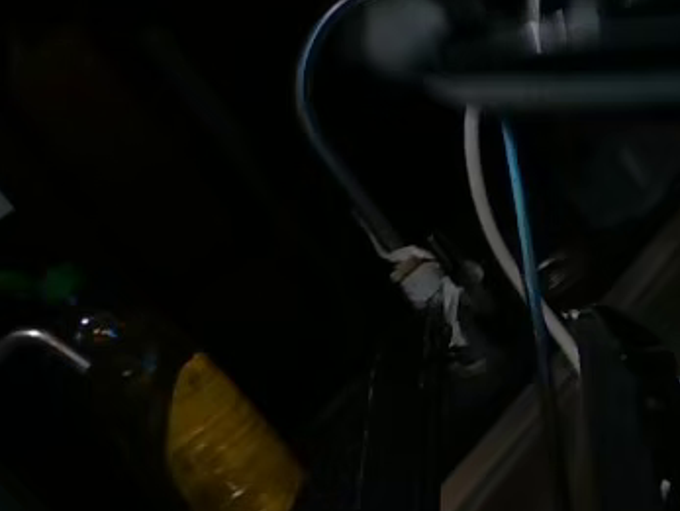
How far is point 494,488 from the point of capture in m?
0.530

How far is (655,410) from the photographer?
7.9cm

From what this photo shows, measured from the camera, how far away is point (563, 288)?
0.631 metres

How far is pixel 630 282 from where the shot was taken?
0.607 m

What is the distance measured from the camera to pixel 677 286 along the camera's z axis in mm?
604

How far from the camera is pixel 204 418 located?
533 millimetres

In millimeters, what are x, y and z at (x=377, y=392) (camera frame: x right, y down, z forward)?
(4, 15, 87)

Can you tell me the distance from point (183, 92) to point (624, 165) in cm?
37.4

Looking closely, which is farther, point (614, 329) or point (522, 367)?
point (522, 367)

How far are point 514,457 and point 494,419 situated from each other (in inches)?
1.21

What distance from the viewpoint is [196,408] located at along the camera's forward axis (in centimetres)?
53.2

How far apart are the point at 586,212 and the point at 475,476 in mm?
276

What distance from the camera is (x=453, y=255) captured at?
0.558 metres

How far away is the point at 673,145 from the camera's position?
688 millimetres

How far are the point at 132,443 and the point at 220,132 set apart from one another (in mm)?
237

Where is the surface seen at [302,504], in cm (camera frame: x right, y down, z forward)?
(-0.3, 2.3, 7.6)

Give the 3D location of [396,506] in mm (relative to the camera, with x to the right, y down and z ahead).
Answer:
(5, 23, 72)

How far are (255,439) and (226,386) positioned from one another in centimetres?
4.0

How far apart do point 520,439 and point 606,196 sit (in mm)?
249
